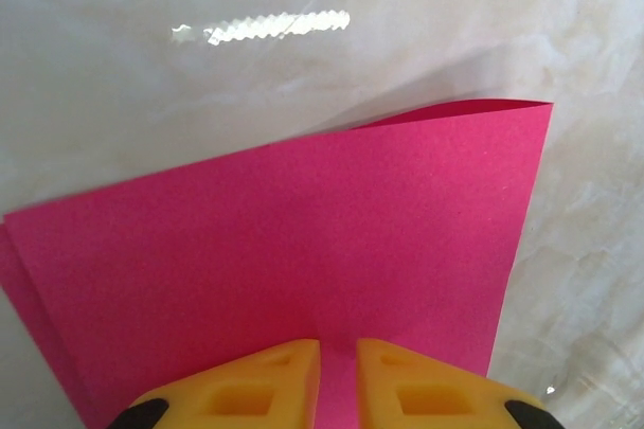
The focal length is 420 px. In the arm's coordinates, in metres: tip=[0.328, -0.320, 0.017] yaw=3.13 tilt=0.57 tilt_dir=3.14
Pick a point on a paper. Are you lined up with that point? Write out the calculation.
Paper: pixel (377, 230)
Going straight down, the gripper lands at: (335, 357)
Offset right in the image ~ 0.009 m
Offset up in the image ~ 0.030 m
Image right, in the arm's axes = (cos(yaw), sin(yaw)) = (cos(3.13), sin(3.13)) = (-1.000, 0.012)
Image up, in the arm's axes = (-sin(yaw), cos(yaw)) = (-0.012, -1.000)
Move = offset right * image right + offset up * image up = 0.009 * (-1.000, 0.012) + 0.030 * (-0.012, -1.000) = (-0.009, -0.030) m
Target = tip + move = (0.328, -0.320) + (-0.009, -0.030) = (0.319, -0.350) m
Length of the move = sqrt((-0.009)**2 + (-0.030)**2) = 0.031 m
Lined up (within 0.02 m)? 0.031 >= 0.02, so no
